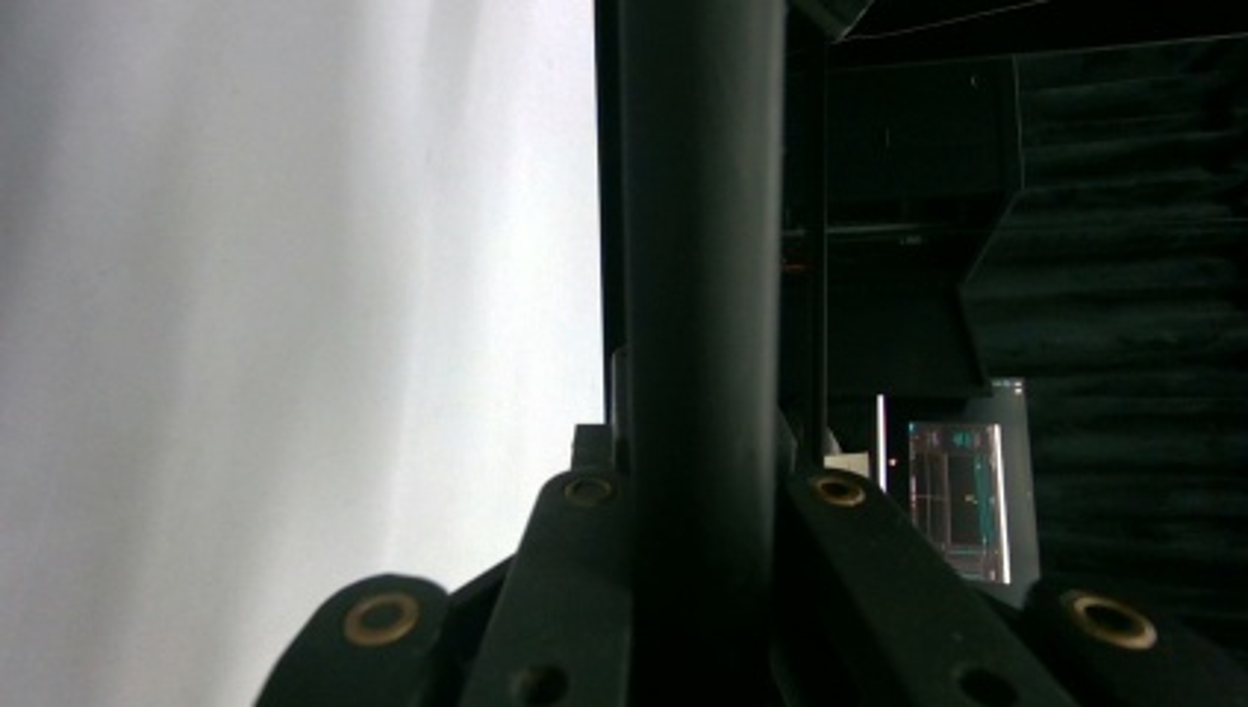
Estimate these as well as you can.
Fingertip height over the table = 9.2 centimetres.
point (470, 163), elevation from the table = 0.0 centimetres.
